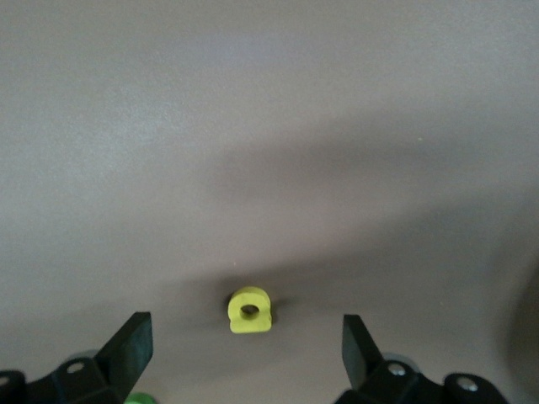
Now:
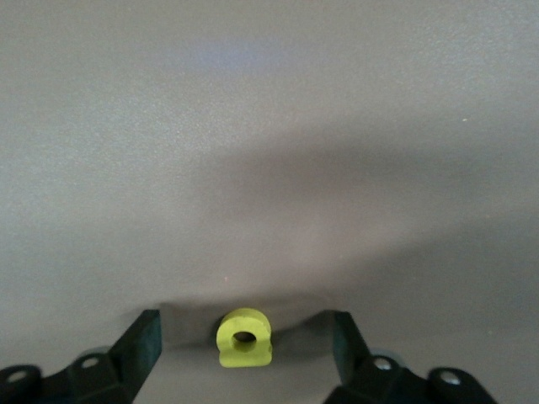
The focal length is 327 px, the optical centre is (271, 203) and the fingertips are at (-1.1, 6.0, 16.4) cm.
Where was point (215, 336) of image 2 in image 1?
[226, 308]
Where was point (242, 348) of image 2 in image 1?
[248, 317]
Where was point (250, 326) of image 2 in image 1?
[254, 300]
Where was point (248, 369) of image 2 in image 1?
[253, 333]
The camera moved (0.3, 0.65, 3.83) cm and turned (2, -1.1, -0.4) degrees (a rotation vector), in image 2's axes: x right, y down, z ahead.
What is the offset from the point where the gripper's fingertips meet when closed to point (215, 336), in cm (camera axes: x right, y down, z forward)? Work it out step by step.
In image 1: (226, 308)
Lens distortion: small
Corrected for the turn = (226, 308) rotated by (-2, 1.1, 0.4) degrees = (231, 320)
Parallax in x = 231 - 215 = 16 px
Pixels from centre = 231 - 271 = -40 px
Depth = (focal length * move right - pixels from centre * move ahead) / parallax = (327 * 0.3 - (-40) * 3.83) / 16 = (98.1 - (-153.2)) / 16 = 251.3 / 16 = 15.7 cm
Right of the camera = (x - centre x) * depth / focal length = (215 - 271) * 15.7 / 327 = -2.7 cm
Down from the camera = (y - centre y) * depth / focal length = (336 - 203) * 15.7 / 327 = 6.4 cm
Offset = (right, down, depth) - fingertips = (-2.7, 6.4, 15.7) - (-1.1, 6.0, 16.4) = (-1.6, 0.4, -0.7) cm
Would the fingertips close on that exact spot? yes
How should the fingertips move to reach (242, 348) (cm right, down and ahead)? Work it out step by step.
In image 1: (248, 317)
Lens distortion: small
Corrected for the turn = (248, 317) rotated by (-2, 1.1, 0.4) degrees = (253, 330)
Parallax in y = 330 - 348 = -18 px
Pixels from centre = 330 - 203 = 127 px
Depth = (focal length * move down - pixels from centre * move ahead) / parallax = (327 * 0.65 - 127 * 3.83) / (-18) = (212.55 - 486.41) / (-18) = -273.86 / (-18) = 15.2 cm
Right of the camera = (x - centre x) * depth / focal length = (242 - 271) * 15.2 / 327 = -1.3 cm
Down from the camera = (y - centre y) * depth / focal length = (348 - 203) * 15.2 / 327 = 6.7 cm
Offset = (right, down, depth) - fingertips = (-1.3, 6.7, 15.2) - (-1.1, 6.0, 16.4) = (-0.2, 0.7, -1.2) cm
Would the fingertips close on that exact spot? yes
